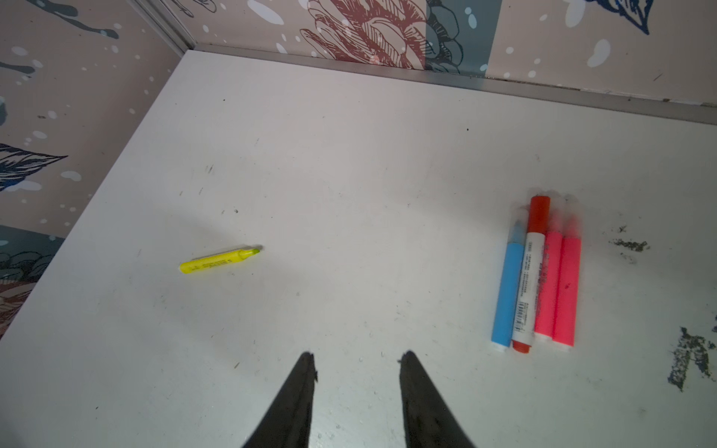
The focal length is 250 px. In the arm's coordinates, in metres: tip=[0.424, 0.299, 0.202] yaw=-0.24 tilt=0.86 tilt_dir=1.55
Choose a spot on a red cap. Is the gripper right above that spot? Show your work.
Red cap: pixel (539, 215)
Where the gripper would land: (398, 336)
Error right in the picture ~ 0.149 m
Error up in the picture ~ 0.107 m
Picture right, in the arm's axes = (cos(yaw), sin(yaw)) = (cos(-0.24), sin(-0.24)) = (0.971, -0.238)
Picture up, in the arm's axes = (-sin(yaw), cos(yaw)) = (0.238, 0.971)
Move = error right * picture right + error up * picture up = 0.149 * (0.971, -0.238) + 0.107 * (0.238, 0.971) = (0.170, 0.068) m
Goal = tip + move = (0.424, 0.299) + (0.170, 0.068) = (0.594, 0.367) m
Length of the move = sqrt(0.170**2 + 0.068**2) = 0.183 m
Lined up (within 0.02 m)? 0.183 >= 0.02, so no
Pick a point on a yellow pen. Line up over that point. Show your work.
Yellow pen: pixel (237, 255)
Where the gripper would land: (398, 336)
Error right in the picture ~ -0.205 m
Error up in the picture ~ 0.091 m
Picture right, in the arm's axes = (cos(yaw), sin(yaw)) = (cos(-0.24), sin(-0.24)) = (0.971, -0.238)
Picture up, in the arm's axes = (-sin(yaw), cos(yaw)) = (0.238, 0.971)
Move = error right * picture right + error up * picture up = -0.205 * (0.971, -0.238) + 0.091 * (0.238, 0.971) = (-0.177, 0.137) m
Goal = tip + move = (0.424, 0.299) + (-0.177, 0.137) = (0.247, 0.436) m
Length of the move = sqrt((-0.177)**2 + 0.137**2) = 0.224 m
Lined up before moving (within 0.02 m)? 0.224 >= 0.02, so no
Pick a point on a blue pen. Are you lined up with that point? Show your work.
Blue pen: pixel (501, 336)
Where the gripper would land: (398, 336)
Error right in the picture ~ 0.098 m
Error up in the picture ~ 0.001 m
Picture right, in the arm's axes = (cos(yaw), sin(yaw)) = (cos(-0.24), sin(-0.24)) = (0.971, -0.238)
Picture up, in the arm's axes = (-sin(yaw), cos(yaw)) = (0.238, 0.971)
Move = error right * picture right + error up * picture up = 0.098 * (0.971, -0.238) + 0.001 * (0.238, 0.971) = (0.095, -0.022) m
Goal = tip + move = (0.424, 0.299) + (0.095, -0.022) = (0.519, 0.277) m
Length of the move = sqrt(0.095**2 + (-0.022)**2) = 0.098 m
Lined up (within 0.02 m)? 0.098 >= 0.02, so no
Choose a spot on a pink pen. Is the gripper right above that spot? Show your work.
Pink pen: pixel (566, 305)
Where the gripper would land: (398, 336)
Error right in the picture ~ 0.154 m
Error up in the picture ~ 0.026 m
Picture right, in the arm's axes = (cos(yaw), sin(yaw)) = (cos(-0.24), sin(-0.24)) = (0.971, -0.238)
Picture up, in the arm's axes = (-sin(yaw), cos(yaw)) = (0.238, 0.971)
Move = error right * picture right + error up * picture up = 0.154 * (0.971, -0.238) + 0.026 * (0.238, 0.971) = (0.156, -0.011) m
Goal = tip + move = (0.424, 0.299) + (0.156, -0.011) = (0.580, 0.288) m
Length of the move = sqrt(0.156**2 + (-0.011)**2) = 0.156 m
Lined up (within 0.02 m)? 0.156 >= 0.02, so no
